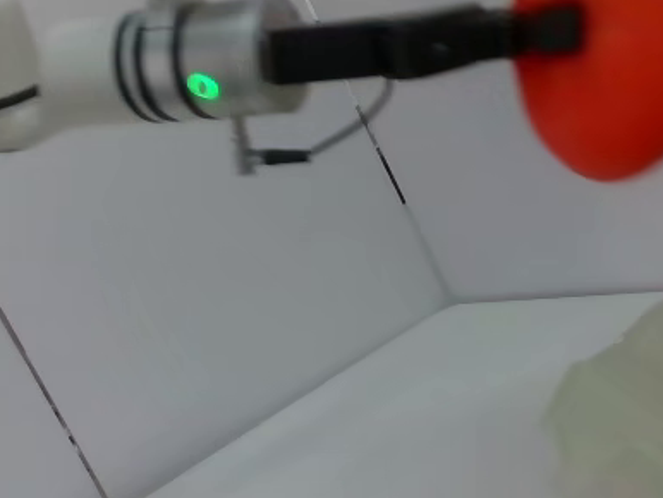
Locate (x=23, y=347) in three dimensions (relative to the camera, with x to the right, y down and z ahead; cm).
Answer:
(-27.0, 8.7, 90.8)

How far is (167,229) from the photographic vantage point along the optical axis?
0.968 m

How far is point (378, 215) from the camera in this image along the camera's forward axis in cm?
106.0

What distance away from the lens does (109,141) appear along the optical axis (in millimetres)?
948

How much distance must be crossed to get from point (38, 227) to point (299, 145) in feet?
0.873

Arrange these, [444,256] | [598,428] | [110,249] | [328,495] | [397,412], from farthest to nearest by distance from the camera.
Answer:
[444,256] > [110,249] > [397,412] > [328,495] > [598,428]

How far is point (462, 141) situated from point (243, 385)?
309 millimetres

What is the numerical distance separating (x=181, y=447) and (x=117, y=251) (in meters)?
0.192

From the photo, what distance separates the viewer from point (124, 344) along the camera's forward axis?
3.104ft

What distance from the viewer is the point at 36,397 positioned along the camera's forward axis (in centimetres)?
91.0

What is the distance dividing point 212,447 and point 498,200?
1.156 feet

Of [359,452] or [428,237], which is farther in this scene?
[428,237]

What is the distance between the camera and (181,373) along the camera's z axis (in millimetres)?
967

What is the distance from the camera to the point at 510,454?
0.652 meters

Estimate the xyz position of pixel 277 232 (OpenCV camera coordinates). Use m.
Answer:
(-0.053, -0.016, 1.014)

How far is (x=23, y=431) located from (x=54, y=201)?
204 mm

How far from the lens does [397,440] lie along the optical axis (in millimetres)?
772

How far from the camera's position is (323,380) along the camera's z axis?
40.43 inches

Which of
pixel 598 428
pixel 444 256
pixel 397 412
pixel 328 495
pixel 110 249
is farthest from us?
pixel 444 256

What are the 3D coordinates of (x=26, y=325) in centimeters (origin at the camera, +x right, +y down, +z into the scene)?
(-26.7, 6.7, 91.1)

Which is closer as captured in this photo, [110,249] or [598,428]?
[598,428]

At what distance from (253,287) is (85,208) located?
0.176 m

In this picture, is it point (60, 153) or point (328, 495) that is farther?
point (60, 153)
